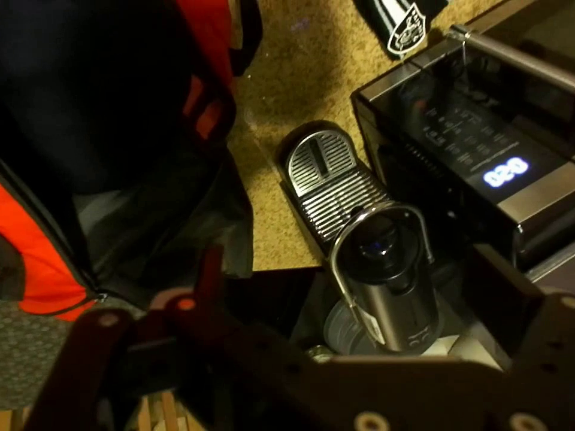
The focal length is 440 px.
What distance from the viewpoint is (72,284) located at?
1.151 feet

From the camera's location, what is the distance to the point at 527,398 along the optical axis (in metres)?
0.076

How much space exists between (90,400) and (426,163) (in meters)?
0.448

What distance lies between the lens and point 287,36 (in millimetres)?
495

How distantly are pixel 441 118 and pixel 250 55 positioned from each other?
0.216 m

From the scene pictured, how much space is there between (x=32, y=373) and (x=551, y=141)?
99.7 centimetres

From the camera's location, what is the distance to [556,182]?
0.389 m

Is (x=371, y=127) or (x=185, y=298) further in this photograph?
(x=371, y=127)

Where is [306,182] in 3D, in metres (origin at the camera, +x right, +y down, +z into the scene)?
(0.023, -0.041, 0.556)

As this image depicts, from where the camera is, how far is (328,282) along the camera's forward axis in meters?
0.855

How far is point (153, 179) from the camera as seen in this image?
0.418m

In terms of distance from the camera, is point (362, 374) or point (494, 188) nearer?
point (362, 374)

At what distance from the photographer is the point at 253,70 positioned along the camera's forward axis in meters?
0.504

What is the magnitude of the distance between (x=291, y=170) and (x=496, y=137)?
22.3cm

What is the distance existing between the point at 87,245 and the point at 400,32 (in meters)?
0.412

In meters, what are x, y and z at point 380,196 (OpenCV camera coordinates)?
(0.111, -0.023, 0.531)

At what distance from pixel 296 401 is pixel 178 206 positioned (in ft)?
1.213

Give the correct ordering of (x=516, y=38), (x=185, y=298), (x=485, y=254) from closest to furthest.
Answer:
1. (x=185, y=298)
2. (x=485, y=254)
3. (x=516, y=38)

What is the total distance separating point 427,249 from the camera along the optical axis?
0.505 meters

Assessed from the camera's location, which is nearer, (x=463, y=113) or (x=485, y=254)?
(x=485, y=254)

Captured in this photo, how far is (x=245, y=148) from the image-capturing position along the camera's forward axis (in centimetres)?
56.1

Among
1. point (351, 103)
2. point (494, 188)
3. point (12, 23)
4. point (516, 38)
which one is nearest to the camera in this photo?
point (12, 23)

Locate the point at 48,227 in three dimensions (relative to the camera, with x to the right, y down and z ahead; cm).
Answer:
(-17.6, 0.9, 31.5)
